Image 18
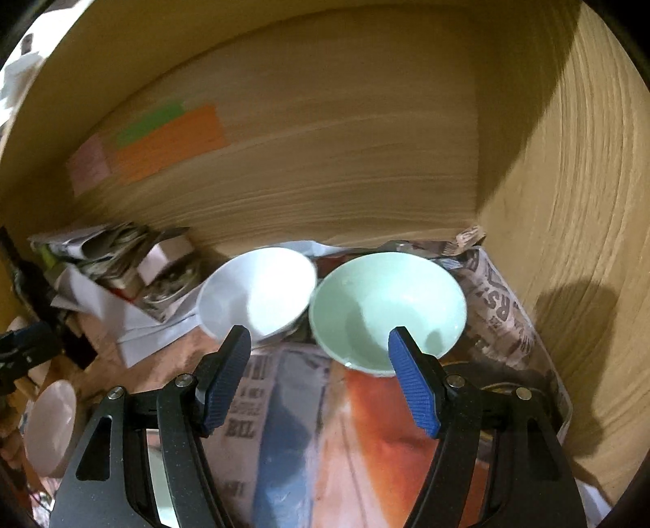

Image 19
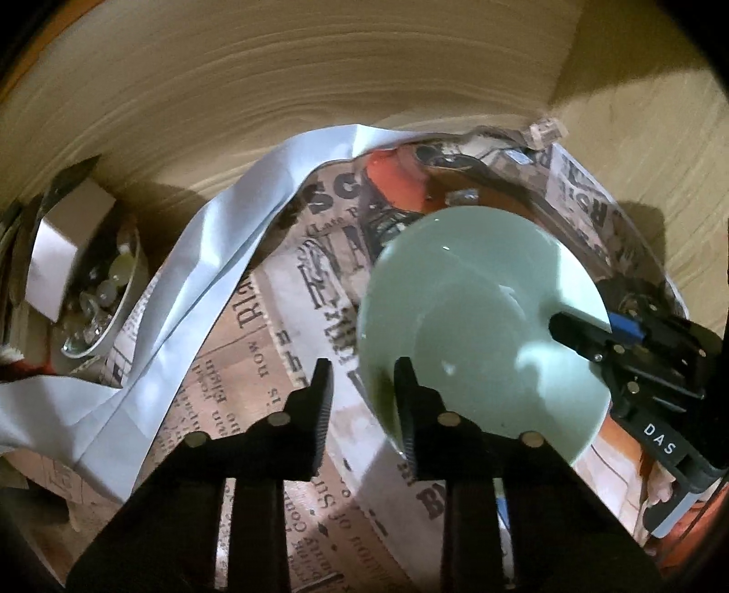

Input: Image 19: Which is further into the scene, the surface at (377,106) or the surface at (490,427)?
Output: The surface at (377,106).
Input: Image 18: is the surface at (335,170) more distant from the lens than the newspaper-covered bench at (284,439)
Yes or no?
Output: Yes.
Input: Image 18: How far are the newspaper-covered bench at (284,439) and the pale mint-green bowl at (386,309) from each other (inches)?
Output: ~7 inches.
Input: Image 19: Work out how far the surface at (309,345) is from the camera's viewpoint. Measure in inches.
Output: ~6 inches.
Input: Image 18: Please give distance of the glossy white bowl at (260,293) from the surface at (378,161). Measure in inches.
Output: ~9 inches.
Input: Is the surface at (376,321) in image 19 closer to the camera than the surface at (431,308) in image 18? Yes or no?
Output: Yes.
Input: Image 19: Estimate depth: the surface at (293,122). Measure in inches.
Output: ~7 inches.
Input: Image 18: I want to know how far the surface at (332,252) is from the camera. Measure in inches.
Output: ~14 inches.
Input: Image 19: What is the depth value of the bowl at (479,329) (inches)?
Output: ~6 inches.
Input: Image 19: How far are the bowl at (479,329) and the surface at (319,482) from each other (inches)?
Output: ~5 inches.
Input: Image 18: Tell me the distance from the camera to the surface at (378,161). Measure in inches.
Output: ~11 inches.
